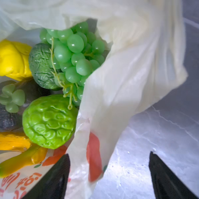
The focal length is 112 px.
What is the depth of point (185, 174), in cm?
13.9
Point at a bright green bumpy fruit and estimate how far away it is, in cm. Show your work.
Location: (48, 122)
Edge pixels: (32, 101), (68, 140)
Span in pixels = √((68 − 32)² + (140 − 101)²) = 53 px
Real span ≈ 6.8 cm
Depth = focal length × real span / span in pixels = 112 × 6.8 / 53 = 14.4 cm
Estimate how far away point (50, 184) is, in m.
0.064
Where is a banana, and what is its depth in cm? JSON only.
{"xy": [0, 141], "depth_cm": 18.5}
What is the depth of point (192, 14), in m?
0.143
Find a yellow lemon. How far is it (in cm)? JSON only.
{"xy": [9, 60], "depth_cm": 16.4}
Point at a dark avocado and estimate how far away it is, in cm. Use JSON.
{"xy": [3, 117], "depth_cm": 17.8}
